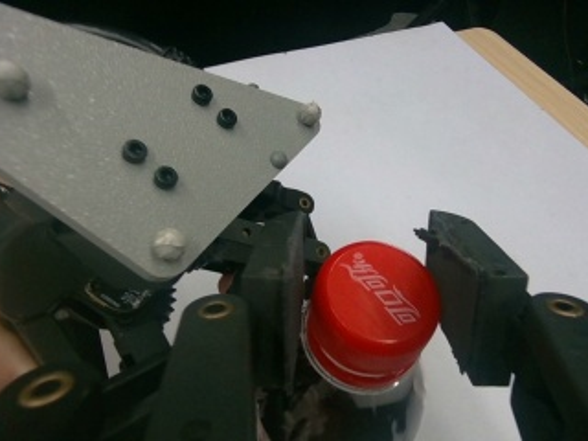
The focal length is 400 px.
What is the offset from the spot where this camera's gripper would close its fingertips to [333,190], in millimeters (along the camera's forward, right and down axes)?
(239, 16, -35)

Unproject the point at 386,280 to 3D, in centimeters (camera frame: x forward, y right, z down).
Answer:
(9.3, 2.2, 1.4)

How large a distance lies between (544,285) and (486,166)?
130 millimetres

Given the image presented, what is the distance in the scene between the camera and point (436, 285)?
0.093 meters

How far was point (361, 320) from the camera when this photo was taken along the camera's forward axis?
8.6 cm

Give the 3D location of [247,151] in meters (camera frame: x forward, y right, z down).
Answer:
(0.124, -0.014, -0.021)

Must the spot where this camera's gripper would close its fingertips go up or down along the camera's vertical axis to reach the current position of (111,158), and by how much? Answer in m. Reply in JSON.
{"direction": "up", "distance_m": 0.024}

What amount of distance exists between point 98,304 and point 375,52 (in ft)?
1.447

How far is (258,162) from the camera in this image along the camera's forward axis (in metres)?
0.125

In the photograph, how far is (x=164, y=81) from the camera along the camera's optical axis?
11.7 centimetres

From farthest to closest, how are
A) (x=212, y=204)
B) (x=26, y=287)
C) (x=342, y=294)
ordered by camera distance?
(x=26, y=287) > (x=212, y=204) > (x=342, y=294)

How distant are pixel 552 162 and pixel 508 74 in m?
0.177

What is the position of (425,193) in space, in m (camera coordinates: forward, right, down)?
(0.352, 0.119, -0.024)

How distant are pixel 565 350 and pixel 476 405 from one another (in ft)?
0.754

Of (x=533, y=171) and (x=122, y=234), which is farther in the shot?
(x=533, y=171)

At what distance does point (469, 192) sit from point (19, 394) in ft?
1.189

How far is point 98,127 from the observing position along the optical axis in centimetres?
10.4

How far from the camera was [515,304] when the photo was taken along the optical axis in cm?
7.3

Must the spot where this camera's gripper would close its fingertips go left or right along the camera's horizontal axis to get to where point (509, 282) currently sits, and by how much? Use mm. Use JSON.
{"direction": "right", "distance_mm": 22}

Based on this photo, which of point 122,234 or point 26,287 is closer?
point 122,234

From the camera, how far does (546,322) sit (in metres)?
0.064

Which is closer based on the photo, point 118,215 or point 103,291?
point 118,215

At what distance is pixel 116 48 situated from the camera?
11.2 centimetres

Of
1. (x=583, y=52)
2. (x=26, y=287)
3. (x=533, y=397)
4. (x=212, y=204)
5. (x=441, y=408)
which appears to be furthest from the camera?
(x=583, y=52)

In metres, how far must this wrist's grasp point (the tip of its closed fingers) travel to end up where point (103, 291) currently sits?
0.098

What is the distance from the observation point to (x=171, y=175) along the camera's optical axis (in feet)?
0.354
